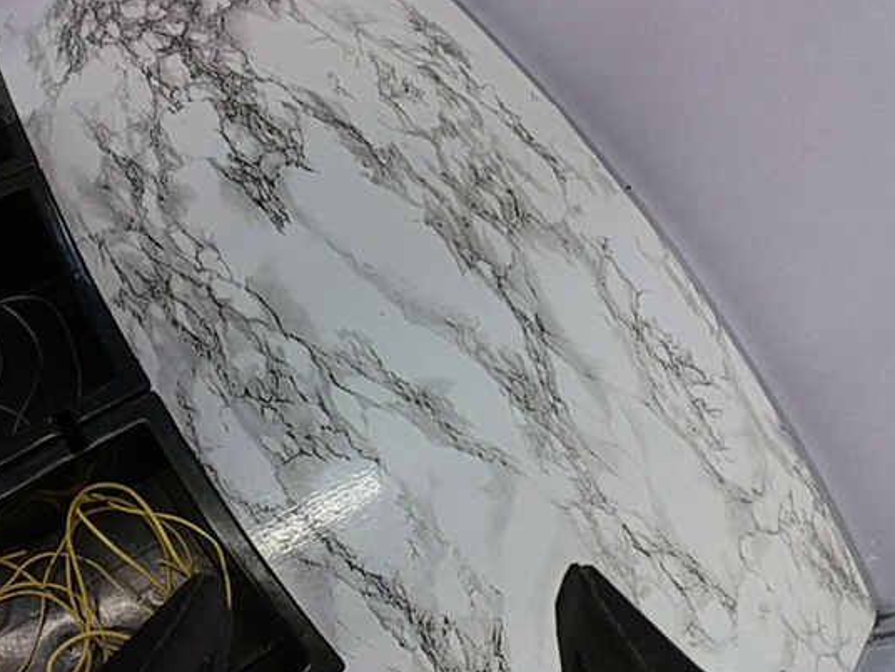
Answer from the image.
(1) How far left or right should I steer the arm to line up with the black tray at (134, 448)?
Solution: Left by 9.4 cm
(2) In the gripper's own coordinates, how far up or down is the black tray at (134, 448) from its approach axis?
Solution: Down by 4.2 cm
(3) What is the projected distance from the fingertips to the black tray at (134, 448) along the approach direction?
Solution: 9.0 cm
